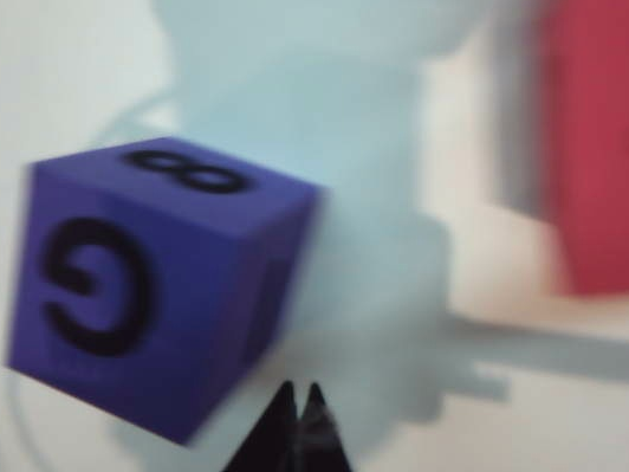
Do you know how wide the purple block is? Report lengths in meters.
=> 0.068 meters
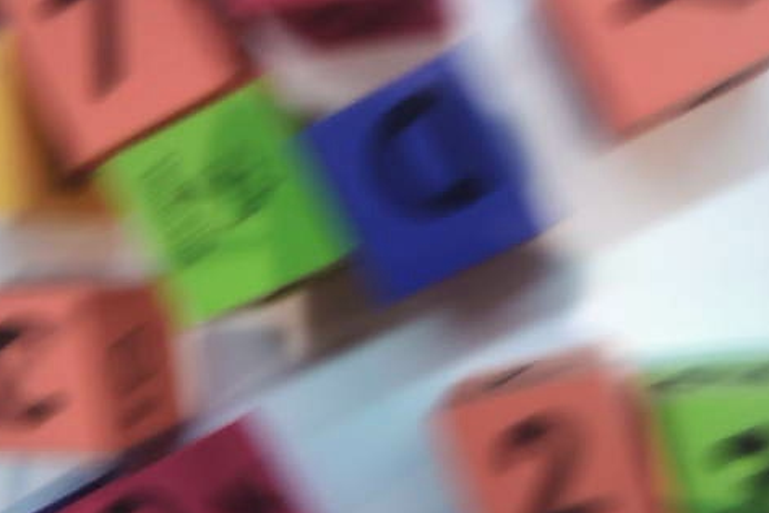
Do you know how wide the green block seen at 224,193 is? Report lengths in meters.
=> 0.051 meters
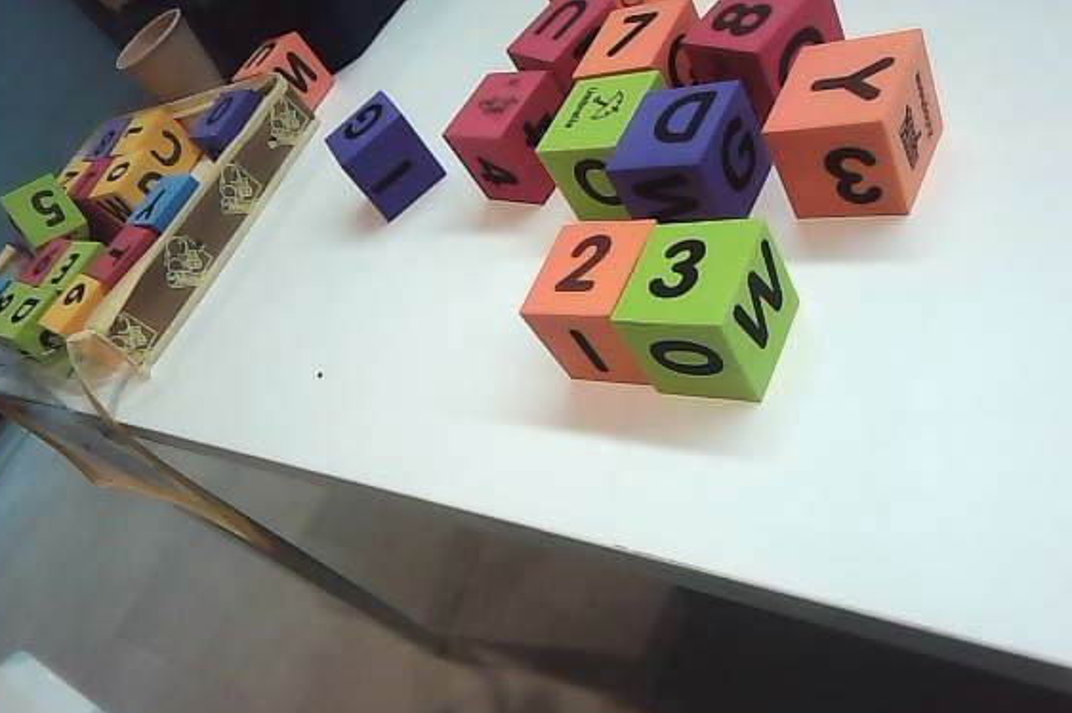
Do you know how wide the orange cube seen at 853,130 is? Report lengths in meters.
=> 0.075 meters
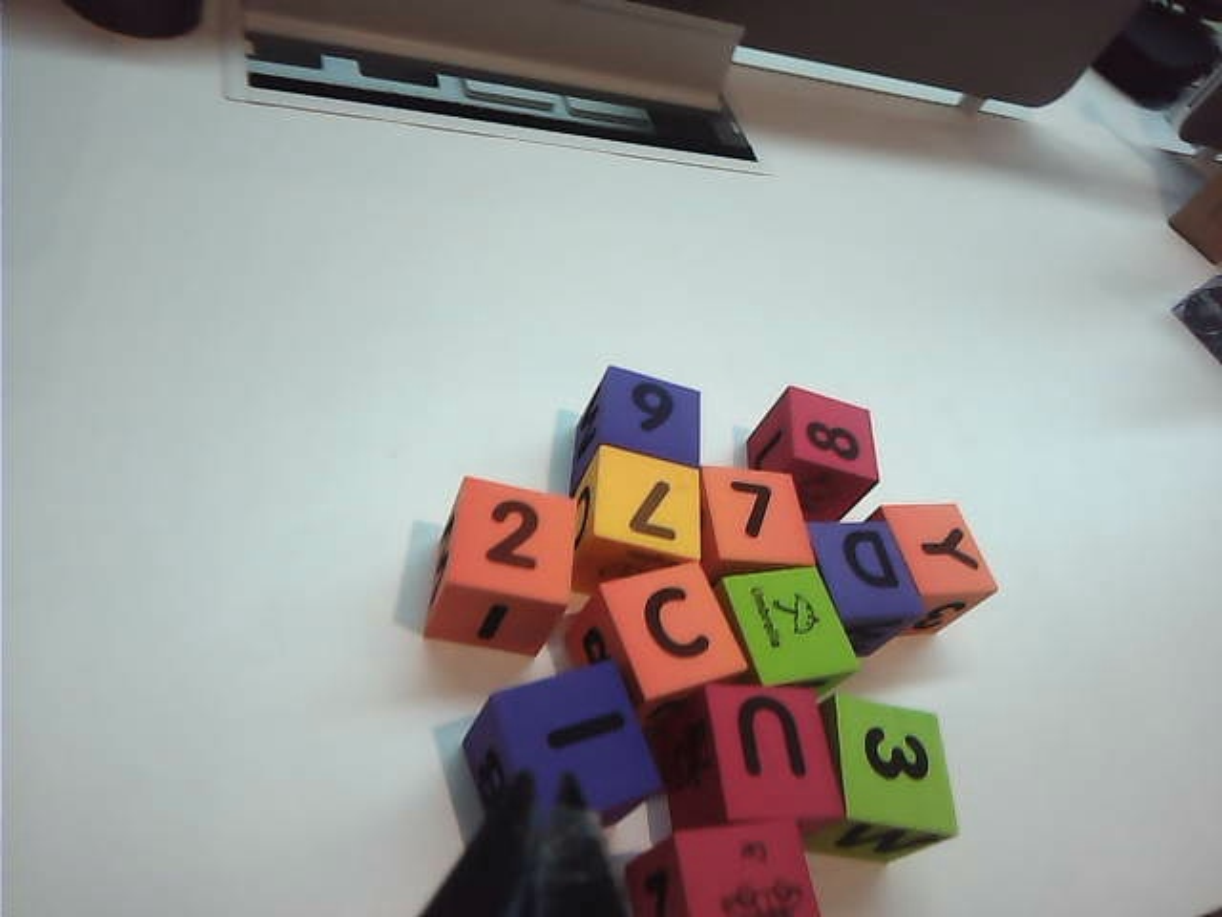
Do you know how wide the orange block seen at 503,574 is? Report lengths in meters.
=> 0.052 meters
